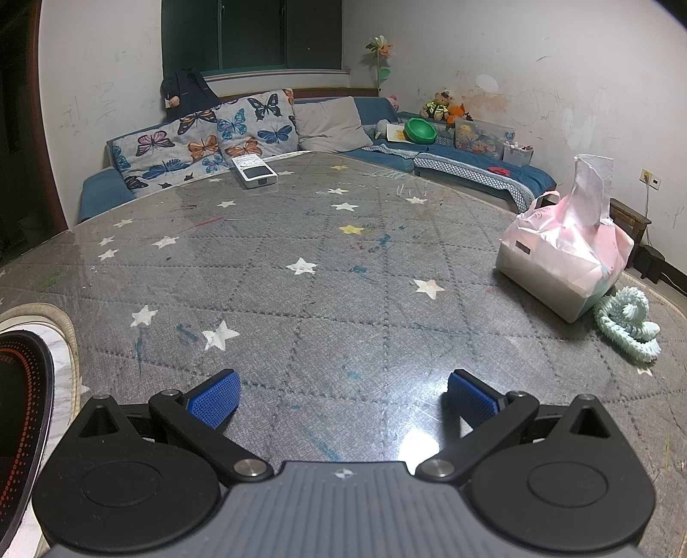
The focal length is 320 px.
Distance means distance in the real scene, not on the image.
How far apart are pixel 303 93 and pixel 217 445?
102.98 inches

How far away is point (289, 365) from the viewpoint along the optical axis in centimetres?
16.9

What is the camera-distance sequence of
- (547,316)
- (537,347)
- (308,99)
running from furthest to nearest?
(308,99) > (547,316) > (537,347)

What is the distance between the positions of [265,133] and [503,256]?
1.841 metres

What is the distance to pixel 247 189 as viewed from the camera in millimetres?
406

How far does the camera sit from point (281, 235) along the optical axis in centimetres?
29.3

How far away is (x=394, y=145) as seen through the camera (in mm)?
2094

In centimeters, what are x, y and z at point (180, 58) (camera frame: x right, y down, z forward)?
(-130.8, -191.2, 177.9)

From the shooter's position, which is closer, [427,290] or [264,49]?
[427,290]

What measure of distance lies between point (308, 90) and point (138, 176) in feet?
5.100

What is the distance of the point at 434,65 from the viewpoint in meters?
2.175

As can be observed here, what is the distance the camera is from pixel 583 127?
157.9cm

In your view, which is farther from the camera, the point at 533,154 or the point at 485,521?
the point at 533,154

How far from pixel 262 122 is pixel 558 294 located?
1915 millimetres

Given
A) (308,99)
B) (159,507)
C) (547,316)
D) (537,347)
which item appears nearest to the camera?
(159,507)

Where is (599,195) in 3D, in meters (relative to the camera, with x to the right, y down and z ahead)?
(0.193, -0.076, 0.173)

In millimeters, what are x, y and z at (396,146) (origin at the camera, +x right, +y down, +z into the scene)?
(382, -1078, 2092)

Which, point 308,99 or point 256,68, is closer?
point 308,99

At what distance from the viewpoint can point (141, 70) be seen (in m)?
1.202

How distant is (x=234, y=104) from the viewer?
5.027ft

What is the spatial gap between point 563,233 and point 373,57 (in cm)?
327.3

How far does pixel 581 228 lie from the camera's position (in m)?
0.177

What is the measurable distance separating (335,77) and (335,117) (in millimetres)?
1067
